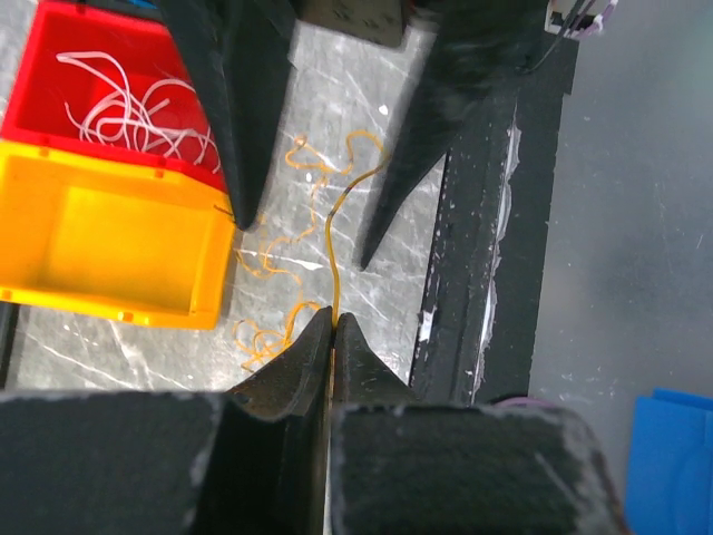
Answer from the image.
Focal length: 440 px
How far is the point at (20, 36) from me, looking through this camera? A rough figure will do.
Approximately 42 centimeters.
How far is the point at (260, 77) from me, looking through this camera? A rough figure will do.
Approximately 14 centimeters.
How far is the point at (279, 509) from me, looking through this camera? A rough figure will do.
Approximately 6 centimeters.
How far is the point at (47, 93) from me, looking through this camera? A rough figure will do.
Approximately 36 centimeters.
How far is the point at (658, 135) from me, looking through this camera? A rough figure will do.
Approximately 48 centimeters.
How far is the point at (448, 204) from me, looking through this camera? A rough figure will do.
Approximately 45 centimeters.
